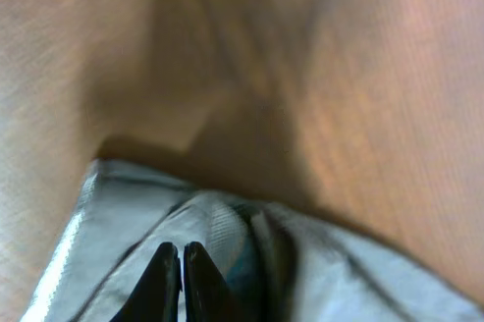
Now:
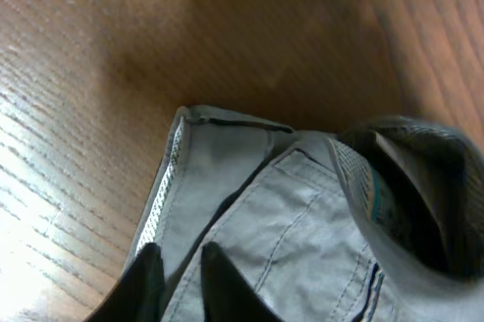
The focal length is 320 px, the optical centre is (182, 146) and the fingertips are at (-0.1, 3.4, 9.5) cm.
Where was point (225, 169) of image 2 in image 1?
[128, 221]
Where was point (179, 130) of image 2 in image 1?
[92, 179]
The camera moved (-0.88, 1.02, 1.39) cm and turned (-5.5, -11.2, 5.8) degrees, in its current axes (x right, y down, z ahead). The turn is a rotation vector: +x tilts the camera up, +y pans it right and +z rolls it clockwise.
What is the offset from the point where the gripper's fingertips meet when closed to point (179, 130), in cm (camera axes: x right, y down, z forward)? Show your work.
In image 1: (92, 179)
Lens distortion: small
Without the rotation = (92, 179) rotated by (5.5, 11.2, -5.8) degrees = (159, 153)
Parallax in y = 153 - 130 = 23 px
Pixels from centre = 153 - 146 = 7 px
Depth = (focal length * move down - pixels from centre * move ahead) / parallax = (320 * 1.02 - 7 * 1.39) / 23 = (326.4 - 9.73) / 23 = 316.67 / 23 = 13.8 cm
Right of the camera = (x - centre x) * depth / focal length = (179 - 182) * 13.8 / 320 = -0.1 cm
Down from the camera = (y - centre y) * depth / focal length = (130 - 146) * 13.8 / 320 = -0.7 cm
Offset = (right, down, depth) - fingertips = (-0.1, -0.7, 13.8) - (-0.1, 3.4, 9.5) = (0.0, -4.1, 4.3) cm
Between the fingers? no
